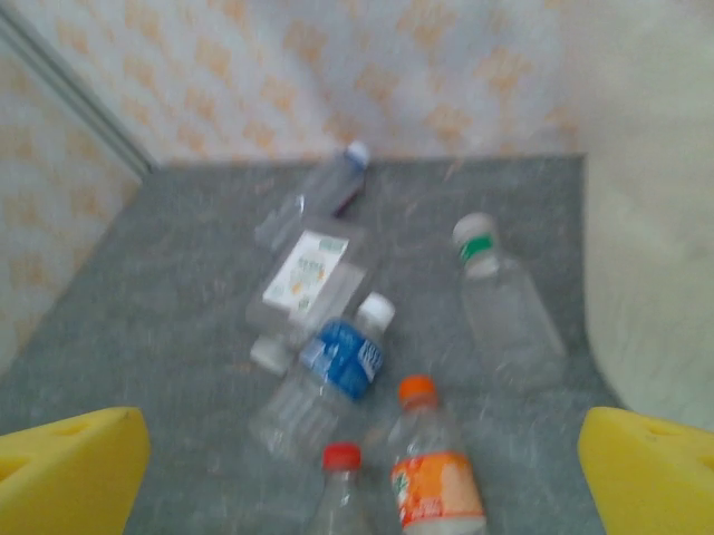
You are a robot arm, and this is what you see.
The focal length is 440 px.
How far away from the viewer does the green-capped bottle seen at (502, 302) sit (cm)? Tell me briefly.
35.7 centimetres.
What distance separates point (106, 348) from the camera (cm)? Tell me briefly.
54.9 centimetres, roughly.
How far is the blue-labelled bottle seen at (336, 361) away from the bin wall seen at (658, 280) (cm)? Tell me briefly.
Close to 24.0 centimetres.
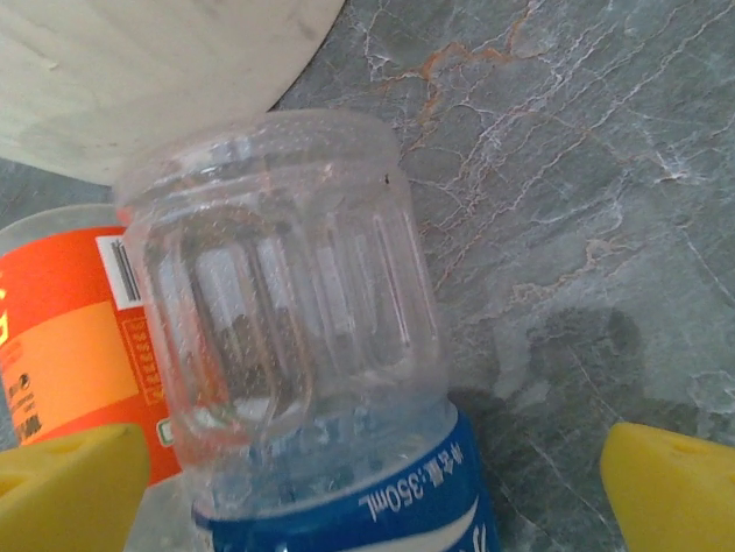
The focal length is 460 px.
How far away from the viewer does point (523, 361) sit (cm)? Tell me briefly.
12.8 centimetres.
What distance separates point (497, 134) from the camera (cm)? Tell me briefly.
14.1 centimetres, roughly.
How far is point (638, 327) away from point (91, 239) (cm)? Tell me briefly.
Close to 15.4 centimetres.
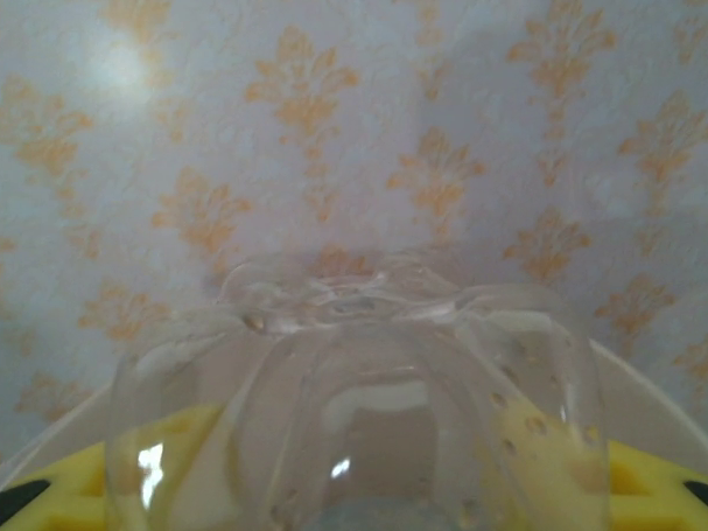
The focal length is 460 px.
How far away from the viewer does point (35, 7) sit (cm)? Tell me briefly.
21.7 centimetres.
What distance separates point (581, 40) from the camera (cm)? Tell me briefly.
24.1 centimetres, roughly.
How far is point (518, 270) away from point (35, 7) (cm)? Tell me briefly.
Close to 30.7 centimetres.
